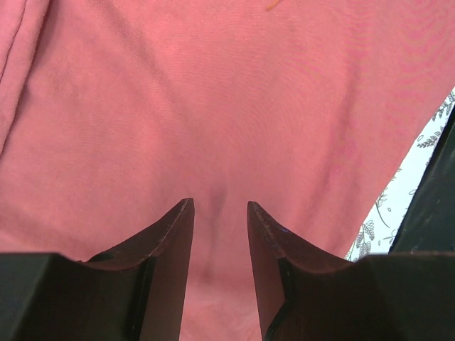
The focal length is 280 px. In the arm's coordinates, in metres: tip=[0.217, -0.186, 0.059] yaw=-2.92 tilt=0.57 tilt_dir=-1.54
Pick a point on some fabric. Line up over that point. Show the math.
Fabric: at (141, 106)
Spot straight below the gripper: (212, 181)
Offset right in the picture ≈ -0.042 m
Offset up in the picture ≈ 0.049 m
Picture right, in the arm's axes = (cos(yaw), sin(yaw)) = (cos(-2.92), sin(-2.92)) = (-0.976, -0.220)
Picture up, in the arm's axes = (-sin(yaw), cos(yaw)) = (0.220, -0.976)
Move = offset right × picture right + offset up × picture up = -0.042 × (-0.976, -0.220) + 0.049 × (0.220, -0.976) = (0.052, -0.039) m
Goal = tip + move = (0.217, -0.186) + (0.052, -0.039) = (0.269, -0.225) m
Length of the move = √(0.052² + (-0.039)²) = 0.065 m
Lined up already (within 0.02 m)? 0.065 ≥ 0.02, so no
